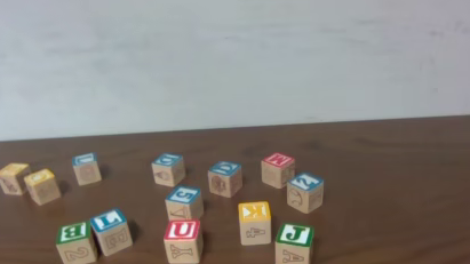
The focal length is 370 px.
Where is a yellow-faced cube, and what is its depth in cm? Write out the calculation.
Pixel: (16, 170)
Endpoints: (13, 164), (13, 193)
Span in pixels = 193 − 164 = 29 px
Real span ≈ 3.9 cm
Distance = focal length × real span ÷ span in pixels = 370 × 3.9 ÷ 29 = 49.8 cm
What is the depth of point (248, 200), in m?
0.433
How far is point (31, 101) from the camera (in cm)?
61.2
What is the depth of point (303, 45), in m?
0.569
